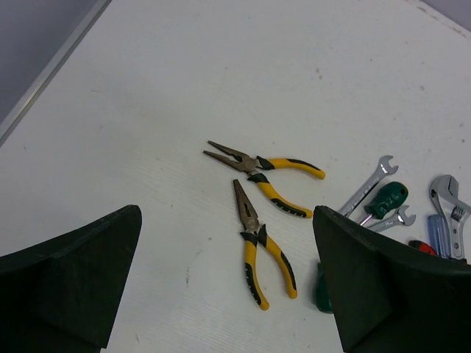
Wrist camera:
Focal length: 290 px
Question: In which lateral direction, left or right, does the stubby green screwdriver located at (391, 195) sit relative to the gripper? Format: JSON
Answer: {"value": "right"}

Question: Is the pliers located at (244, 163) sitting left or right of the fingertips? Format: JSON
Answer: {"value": "right"}

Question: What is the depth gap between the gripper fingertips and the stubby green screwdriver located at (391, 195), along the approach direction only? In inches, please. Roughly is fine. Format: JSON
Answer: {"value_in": 6}

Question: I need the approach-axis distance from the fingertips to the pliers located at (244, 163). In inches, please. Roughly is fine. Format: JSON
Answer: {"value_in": 7}

